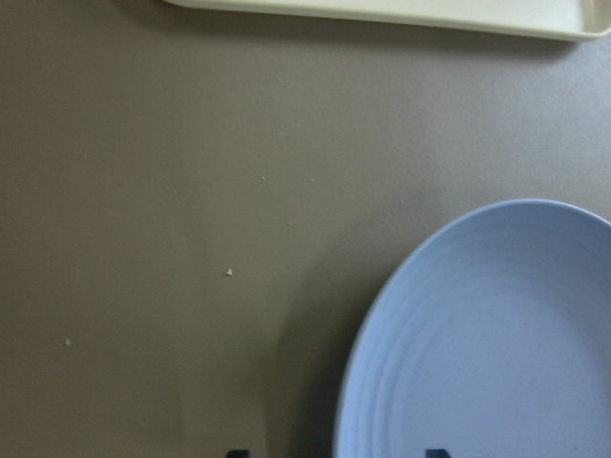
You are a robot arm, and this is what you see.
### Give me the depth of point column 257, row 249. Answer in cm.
19.4

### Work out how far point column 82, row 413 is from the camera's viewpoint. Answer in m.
0.162

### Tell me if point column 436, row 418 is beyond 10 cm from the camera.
Yep.

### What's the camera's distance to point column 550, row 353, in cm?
23.5

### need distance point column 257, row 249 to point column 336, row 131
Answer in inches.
2.8

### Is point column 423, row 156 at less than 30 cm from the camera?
Yep.

